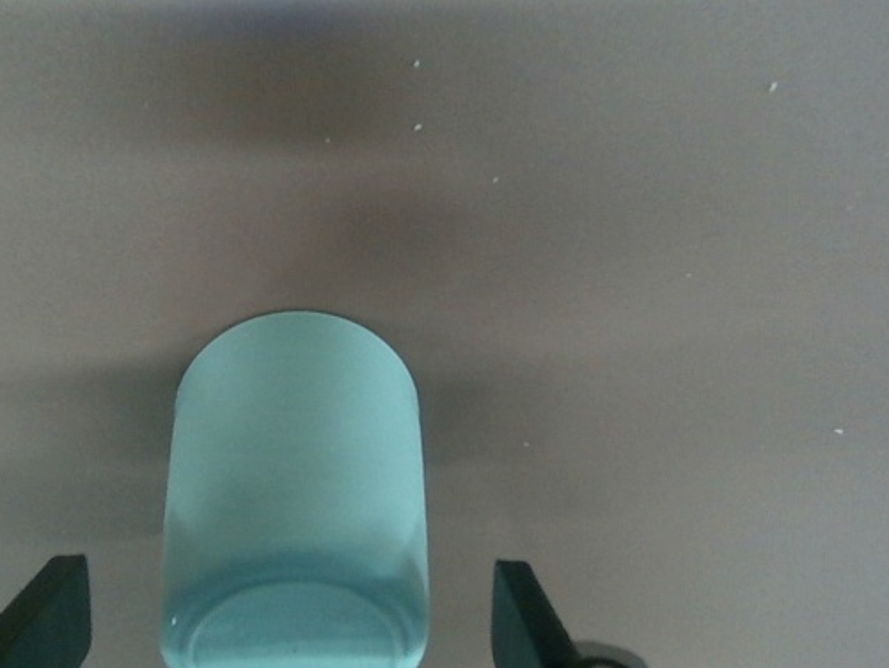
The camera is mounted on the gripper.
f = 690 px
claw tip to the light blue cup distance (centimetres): 3.7
